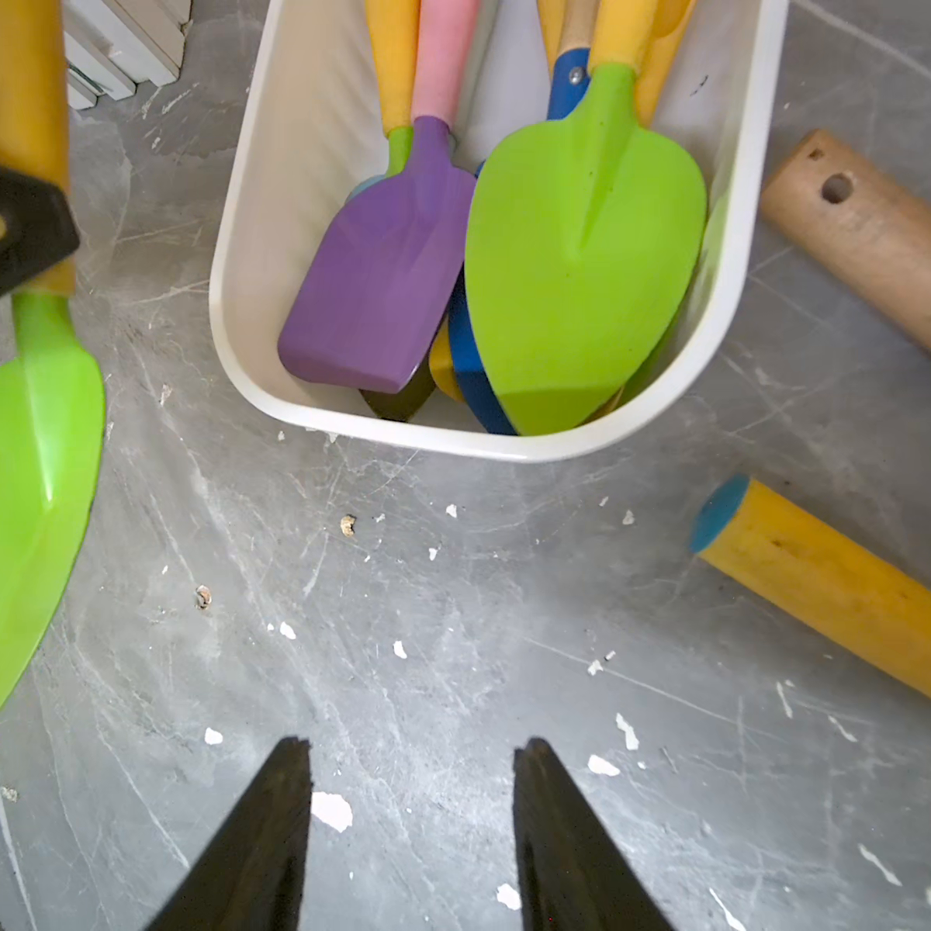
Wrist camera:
### The gripper won't move. Which way, right or left in this image, does the white glossy rounded storage box at (311, 147) have to travel to get in line with it?
right

### do the fingertips undershoot the purple blade when the gripper goes 30 centimetres forward?
no

### Camera directions only: what left/right, up/down and forward/back move takes the purple blade at (389, 260) to the white glossy rounded storage box at (311, 147)? (in centimeters)
left by 3.2 centimetres, up by 4.9 centimetres, forward by 1.5 centimetres

